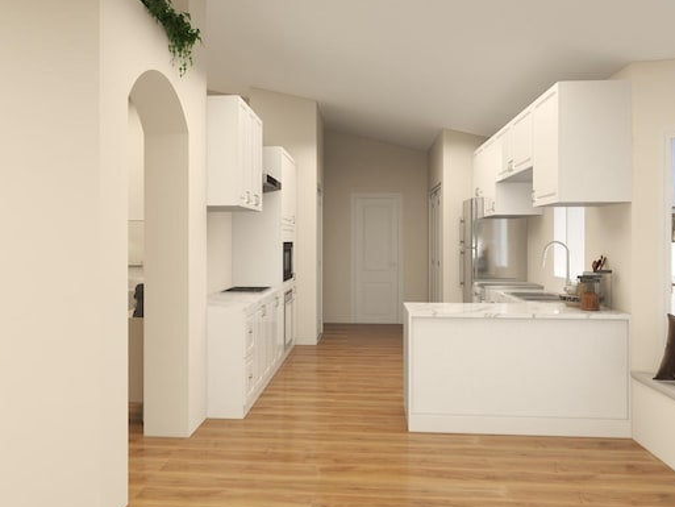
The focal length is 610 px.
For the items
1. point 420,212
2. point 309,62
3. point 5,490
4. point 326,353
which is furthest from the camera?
point 420,212

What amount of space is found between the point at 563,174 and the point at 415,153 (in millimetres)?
5754

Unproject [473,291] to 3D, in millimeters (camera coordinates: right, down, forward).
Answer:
(1482, 416, 6749)

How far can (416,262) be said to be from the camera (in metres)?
9.73

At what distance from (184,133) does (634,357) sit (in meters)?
3.35

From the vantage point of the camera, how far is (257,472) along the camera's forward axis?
11.3ft

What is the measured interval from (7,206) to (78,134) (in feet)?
1.42

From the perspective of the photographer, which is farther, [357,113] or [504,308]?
[357,113]

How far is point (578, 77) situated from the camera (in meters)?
4.71

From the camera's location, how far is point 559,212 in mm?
5893

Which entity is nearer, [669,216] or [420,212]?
[669,216]

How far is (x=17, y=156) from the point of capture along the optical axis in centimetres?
247

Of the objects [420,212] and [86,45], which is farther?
[420,212]

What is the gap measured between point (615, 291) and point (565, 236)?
144cm

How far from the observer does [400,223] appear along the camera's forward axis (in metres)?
9.73

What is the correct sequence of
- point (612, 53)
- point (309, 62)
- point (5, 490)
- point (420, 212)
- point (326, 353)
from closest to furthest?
point (5, 490)
point (612, 53)
point (309, 62)
point (326, 353)
point (420, 212)

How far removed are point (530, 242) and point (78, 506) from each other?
546cm

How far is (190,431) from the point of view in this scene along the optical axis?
13.4ft

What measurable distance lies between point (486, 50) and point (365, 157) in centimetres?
510

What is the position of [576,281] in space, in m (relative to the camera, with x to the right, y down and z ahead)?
(1.95, 0.22, 5.04)

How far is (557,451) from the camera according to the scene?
3905mm

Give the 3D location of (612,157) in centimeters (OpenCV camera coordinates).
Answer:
(183, -64, 411)

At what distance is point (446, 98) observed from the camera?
20.8ft
